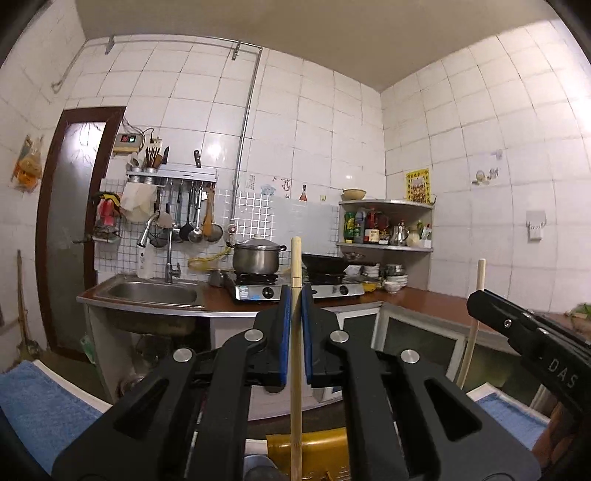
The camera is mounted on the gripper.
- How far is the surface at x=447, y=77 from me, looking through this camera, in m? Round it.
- I'd say 1.22 m.
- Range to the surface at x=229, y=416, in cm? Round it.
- Estimated at 4 cm.
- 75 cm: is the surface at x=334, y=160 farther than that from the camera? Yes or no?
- Yes.
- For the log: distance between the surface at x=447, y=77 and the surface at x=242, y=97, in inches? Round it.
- It's about 66 in.
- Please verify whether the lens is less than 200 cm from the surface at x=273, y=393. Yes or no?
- Yes.
